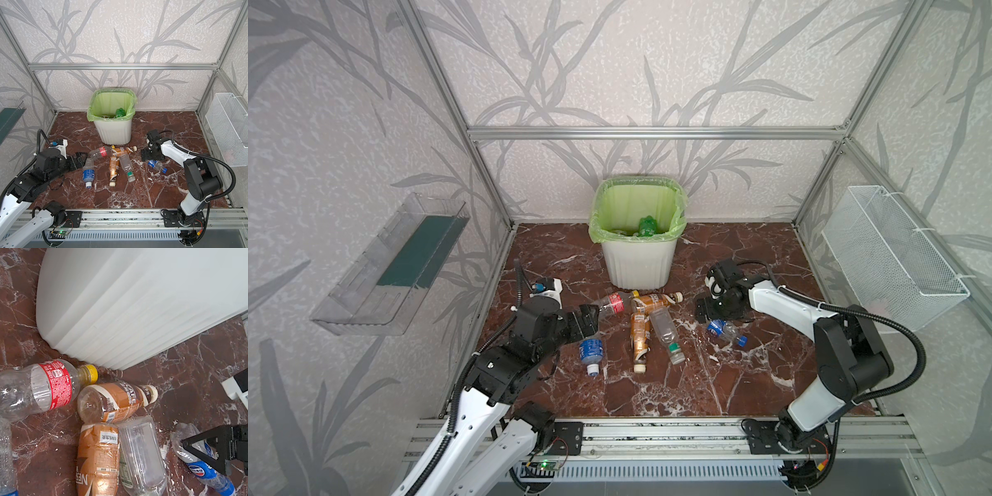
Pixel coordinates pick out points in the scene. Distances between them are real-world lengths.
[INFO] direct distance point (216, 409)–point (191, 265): 45.5cm
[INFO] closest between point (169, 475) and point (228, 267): point (228, 267)
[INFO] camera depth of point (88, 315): 27.9cm
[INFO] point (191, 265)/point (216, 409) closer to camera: point (191, 265)
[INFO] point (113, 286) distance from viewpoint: 24.2cm
